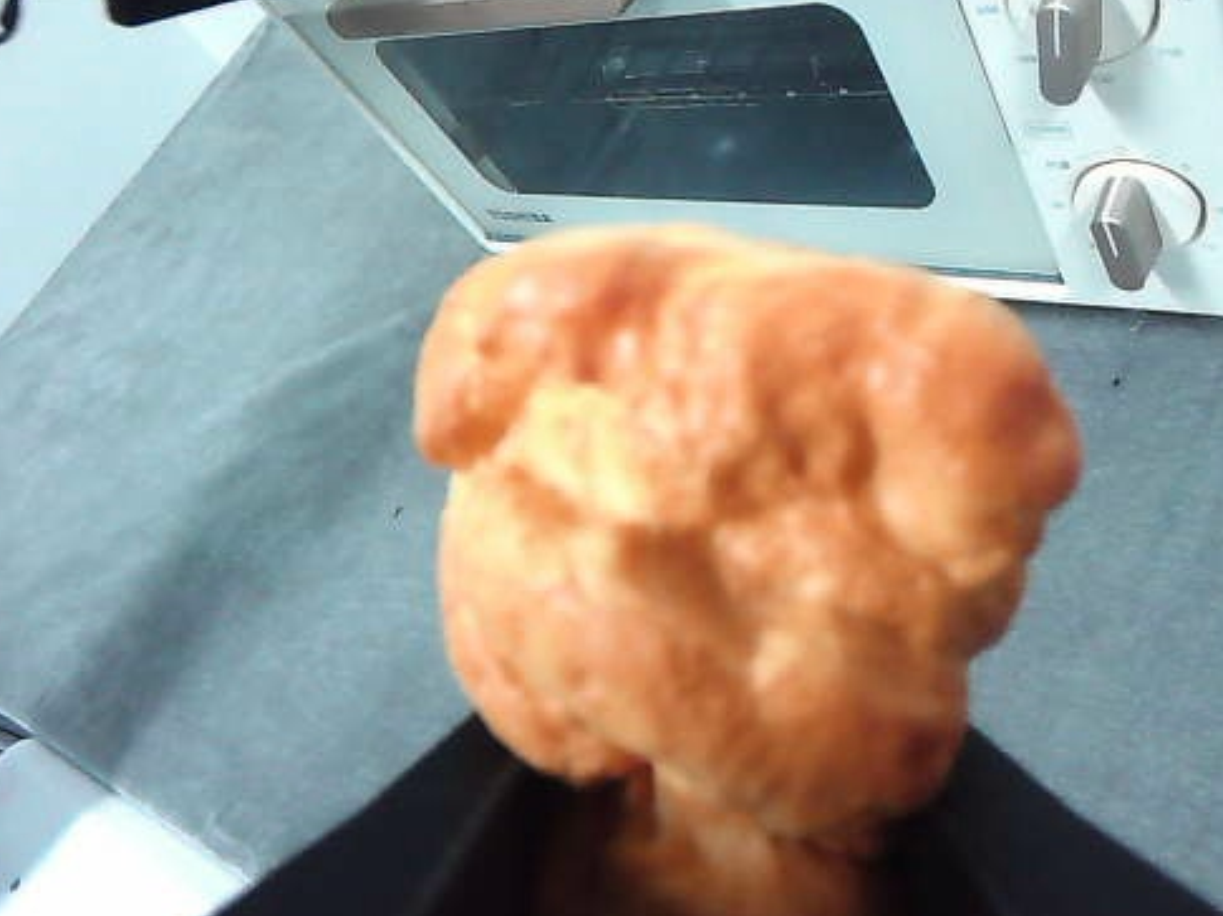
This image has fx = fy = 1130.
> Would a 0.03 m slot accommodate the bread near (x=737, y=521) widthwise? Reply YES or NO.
NO.
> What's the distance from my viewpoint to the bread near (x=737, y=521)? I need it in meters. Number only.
0.078
